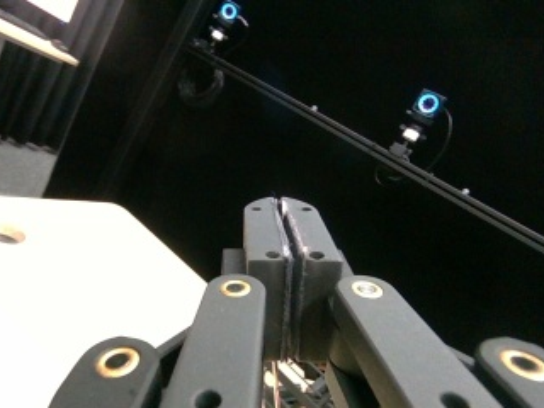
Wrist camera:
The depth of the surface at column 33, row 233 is 45 cm.
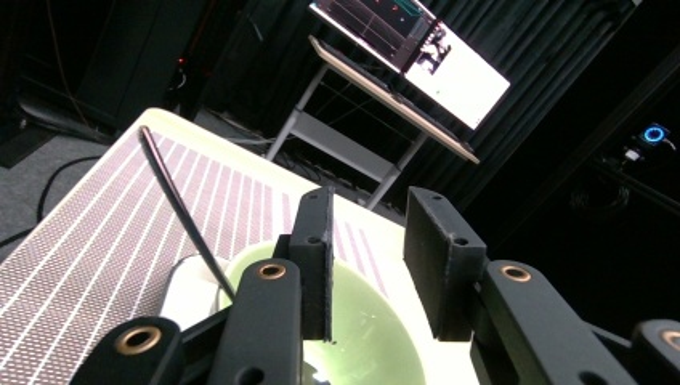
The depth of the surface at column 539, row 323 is 5 cm.
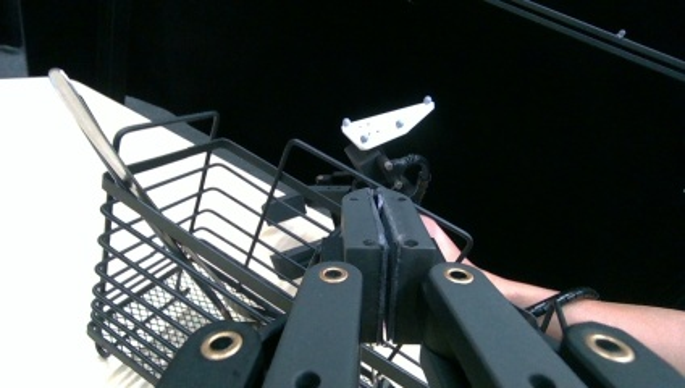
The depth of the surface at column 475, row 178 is 118 cm.
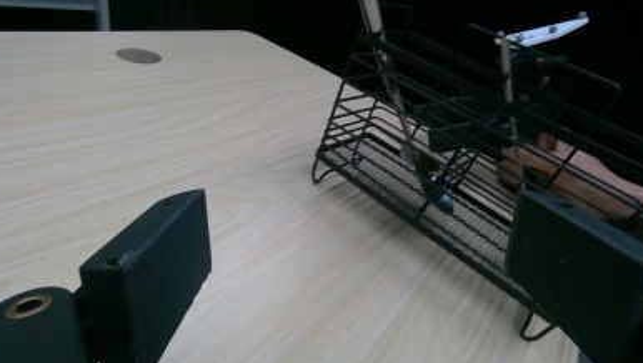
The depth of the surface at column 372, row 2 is 22 cm.
